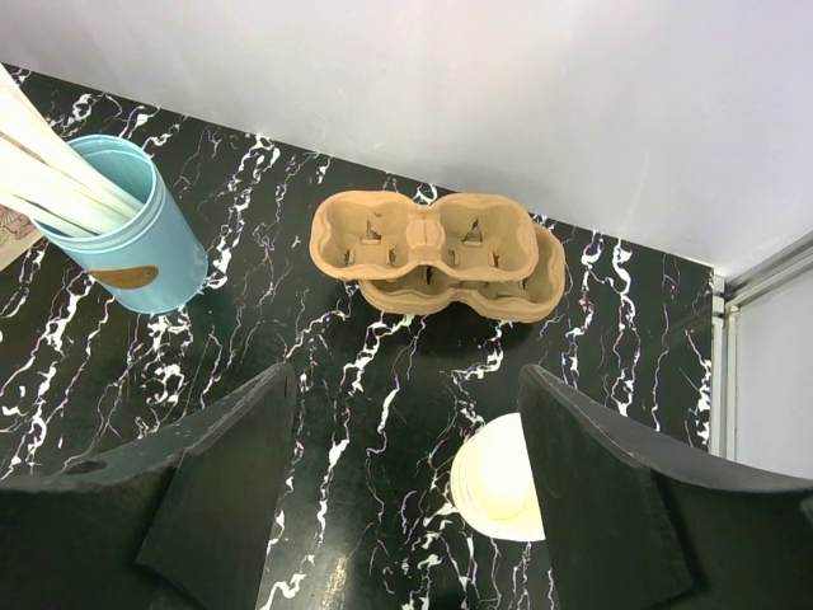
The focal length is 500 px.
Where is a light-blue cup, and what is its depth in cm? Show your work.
Pixel: (150, 263)
Opposite edges: (87, 270), (163, 183)
Apparent size = √((163 − 87)² + (270 − 183)²) = 116 px
True size ≈ 10.2 cm
Depth = focal length × true size / apparent size = 500 × 10.2 / 116 = 44.0 cm
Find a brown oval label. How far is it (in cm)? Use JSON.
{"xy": [131, 278], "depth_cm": 45.8}
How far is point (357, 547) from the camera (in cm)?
46.7
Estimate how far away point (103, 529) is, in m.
0.057
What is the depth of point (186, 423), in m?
0.098
